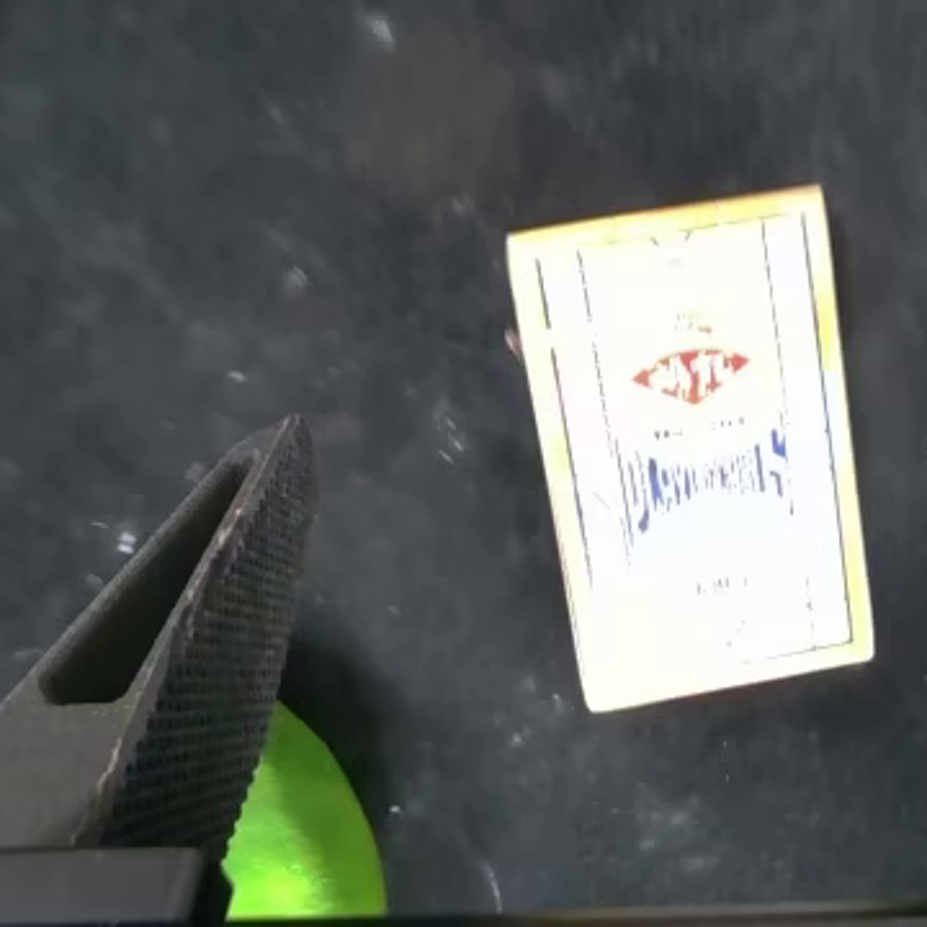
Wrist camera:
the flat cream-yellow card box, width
Roughly 6.2 centimeters.
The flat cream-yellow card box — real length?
I'd say 9.8 centimeters.
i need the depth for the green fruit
Its depth is about 14.5 centimeters.
